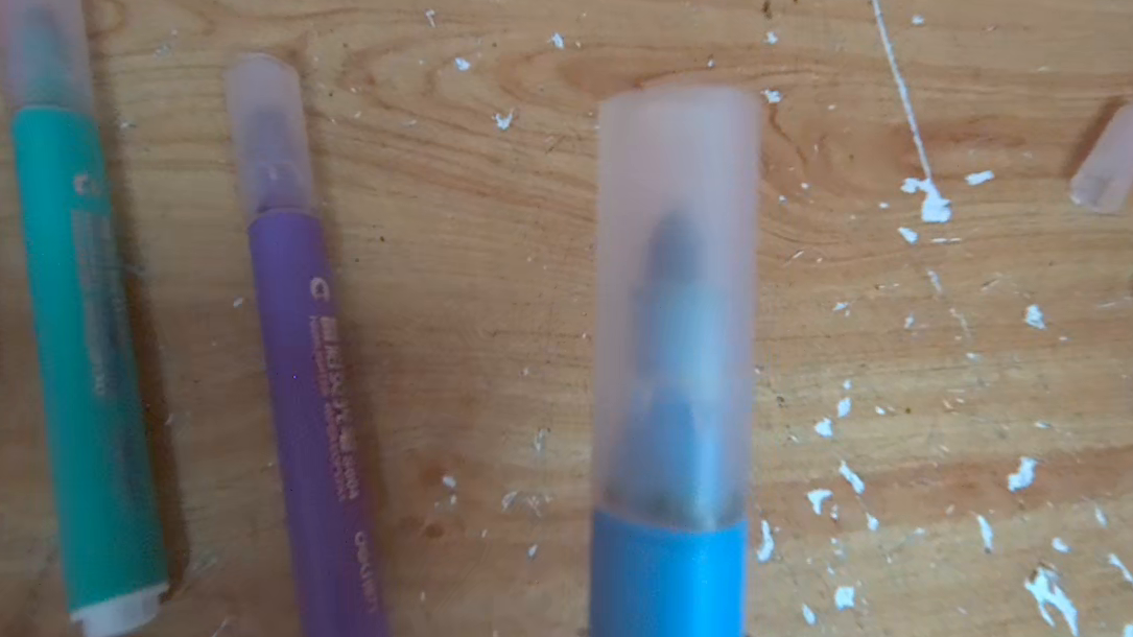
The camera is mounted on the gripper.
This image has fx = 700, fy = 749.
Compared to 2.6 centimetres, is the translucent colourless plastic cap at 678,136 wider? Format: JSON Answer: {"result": false}
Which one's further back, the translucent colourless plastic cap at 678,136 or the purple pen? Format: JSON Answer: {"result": "purple pen"}
